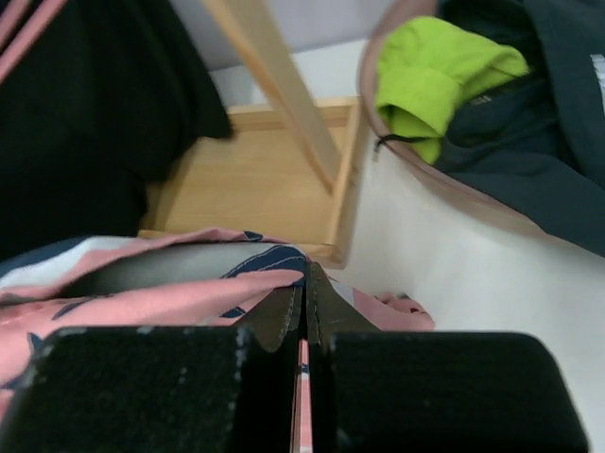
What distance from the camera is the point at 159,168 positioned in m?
0.57

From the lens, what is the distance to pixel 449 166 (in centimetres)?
37.9

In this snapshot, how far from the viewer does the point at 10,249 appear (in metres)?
0.41

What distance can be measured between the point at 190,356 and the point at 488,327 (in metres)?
0.42

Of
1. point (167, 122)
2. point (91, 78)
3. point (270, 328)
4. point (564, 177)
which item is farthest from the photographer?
point (167, 122)

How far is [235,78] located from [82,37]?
305 millimetres

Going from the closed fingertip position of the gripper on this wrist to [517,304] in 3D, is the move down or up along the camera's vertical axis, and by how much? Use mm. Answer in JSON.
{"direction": "down", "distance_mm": 62}

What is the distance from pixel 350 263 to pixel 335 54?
38.3cm

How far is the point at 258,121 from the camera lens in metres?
0.59

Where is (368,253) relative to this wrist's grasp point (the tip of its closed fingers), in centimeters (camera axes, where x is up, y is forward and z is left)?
(-1.3, 32.0, -7.9)

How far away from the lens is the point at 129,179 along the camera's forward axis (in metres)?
0.52

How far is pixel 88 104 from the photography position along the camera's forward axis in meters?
0.45

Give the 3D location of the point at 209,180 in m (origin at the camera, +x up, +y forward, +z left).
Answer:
(0.081, 0.613, 0.162)

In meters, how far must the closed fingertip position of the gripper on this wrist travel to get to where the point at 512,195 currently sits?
0.27

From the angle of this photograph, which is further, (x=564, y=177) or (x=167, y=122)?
(x=167, y=122)

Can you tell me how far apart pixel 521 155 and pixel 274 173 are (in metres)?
0.34

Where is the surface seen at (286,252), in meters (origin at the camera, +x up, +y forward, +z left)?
(-0.008, 0.130, 0.007)

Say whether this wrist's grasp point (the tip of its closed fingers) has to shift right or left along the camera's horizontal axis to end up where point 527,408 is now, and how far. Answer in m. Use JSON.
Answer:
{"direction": "right", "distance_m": 0.018}

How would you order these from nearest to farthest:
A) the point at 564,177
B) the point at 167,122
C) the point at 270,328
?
the point at 270,328
the point at 564,177
the point at 167,122

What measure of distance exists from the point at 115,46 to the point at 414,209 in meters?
0.43

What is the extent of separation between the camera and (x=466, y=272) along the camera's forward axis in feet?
1.38

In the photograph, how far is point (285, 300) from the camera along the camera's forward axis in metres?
0.11

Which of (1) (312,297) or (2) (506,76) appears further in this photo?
(2) (506,76)

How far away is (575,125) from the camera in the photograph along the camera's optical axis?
33.4cm

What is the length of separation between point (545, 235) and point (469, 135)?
0.458 ft

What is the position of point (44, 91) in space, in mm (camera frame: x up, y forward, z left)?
(156, 411, 294)
